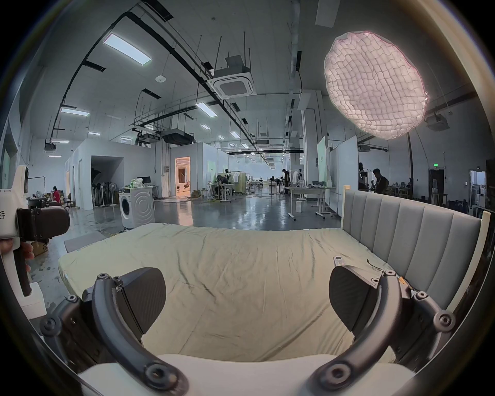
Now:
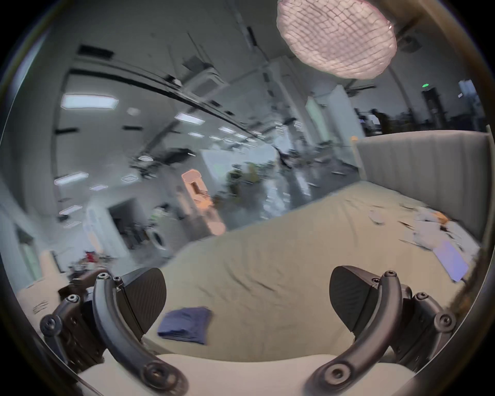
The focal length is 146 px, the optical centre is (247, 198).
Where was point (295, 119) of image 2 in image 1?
[302, 152]
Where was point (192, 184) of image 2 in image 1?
[180, 170]
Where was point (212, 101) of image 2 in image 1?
[234, 103]
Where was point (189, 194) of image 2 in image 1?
[174, 178]
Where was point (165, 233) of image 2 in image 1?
[135, 204]
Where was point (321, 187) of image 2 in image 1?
[298, 221]
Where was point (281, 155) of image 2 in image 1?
[274, 178]
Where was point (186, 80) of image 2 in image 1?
[220, 74]
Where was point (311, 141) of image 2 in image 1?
[307, 177]
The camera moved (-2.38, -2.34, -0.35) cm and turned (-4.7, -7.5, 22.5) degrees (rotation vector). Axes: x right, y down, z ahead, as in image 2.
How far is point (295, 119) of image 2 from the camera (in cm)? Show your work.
Same point in image 1: (302, 152)
Lens distortion: too large to triangulate
Depth by eye ≈ 691.2 cm
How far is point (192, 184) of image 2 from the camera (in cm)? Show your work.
Same point in image 1: (180, 170)
Lens distortion: too large to triangulate
Depth by eye ≈ 824.8 cm
